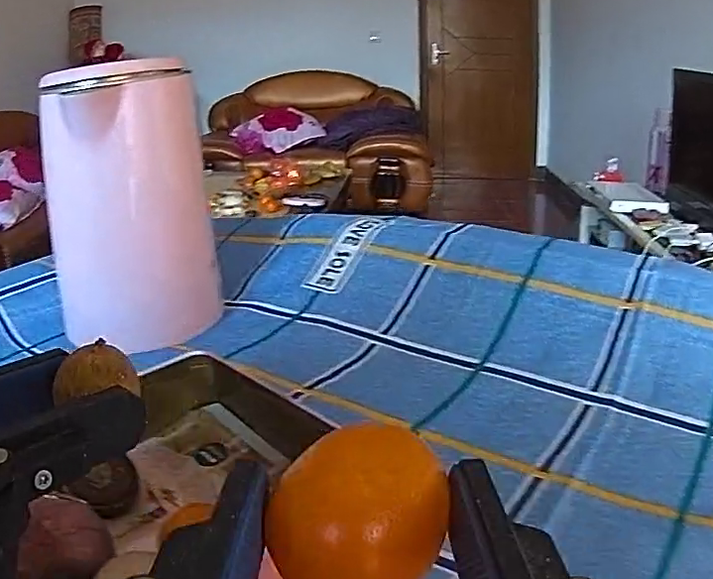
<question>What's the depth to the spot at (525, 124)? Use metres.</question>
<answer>Around 4.273 m.</answer>
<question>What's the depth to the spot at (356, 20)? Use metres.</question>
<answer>Around 3.996 m.</answer>
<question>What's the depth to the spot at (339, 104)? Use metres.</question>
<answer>Around 3.765 m.</answer>
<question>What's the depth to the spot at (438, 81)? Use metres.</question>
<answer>Around 4.181 m.</answer>
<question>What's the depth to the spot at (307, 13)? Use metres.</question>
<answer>Around 3.973 m.</answer>
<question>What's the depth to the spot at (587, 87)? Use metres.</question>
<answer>Around 3.302 m.</answer>
